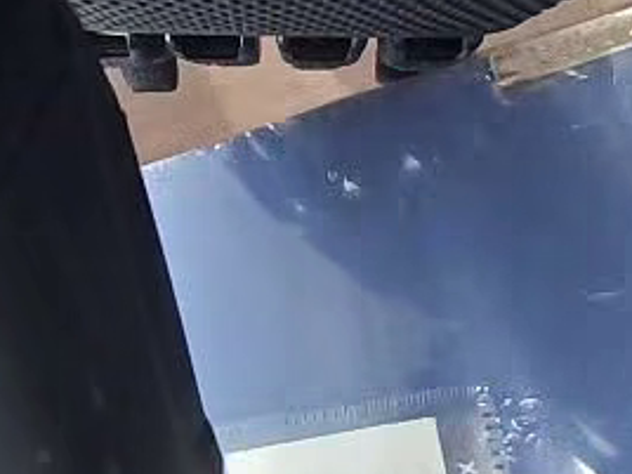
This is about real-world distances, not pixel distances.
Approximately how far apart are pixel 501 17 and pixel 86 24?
0.151 ft

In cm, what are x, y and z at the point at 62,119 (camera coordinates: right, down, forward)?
(-2.2, -1.0, 6.0)

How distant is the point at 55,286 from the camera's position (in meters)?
0.061

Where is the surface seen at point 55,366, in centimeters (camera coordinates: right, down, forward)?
(-2.3, 1.2, 6.1)

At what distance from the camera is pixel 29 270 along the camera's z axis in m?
0.058

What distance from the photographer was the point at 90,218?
2.57 inches

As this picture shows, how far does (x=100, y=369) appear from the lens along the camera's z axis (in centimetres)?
6.6

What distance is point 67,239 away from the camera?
0.062 m

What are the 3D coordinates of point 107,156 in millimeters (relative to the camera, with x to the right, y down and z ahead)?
(-21, -8, 68)

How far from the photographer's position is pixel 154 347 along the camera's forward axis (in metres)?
0.075

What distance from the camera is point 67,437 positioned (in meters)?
0.063

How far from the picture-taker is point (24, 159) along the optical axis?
5.6cm

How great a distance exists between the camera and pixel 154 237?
8.0 centimetres
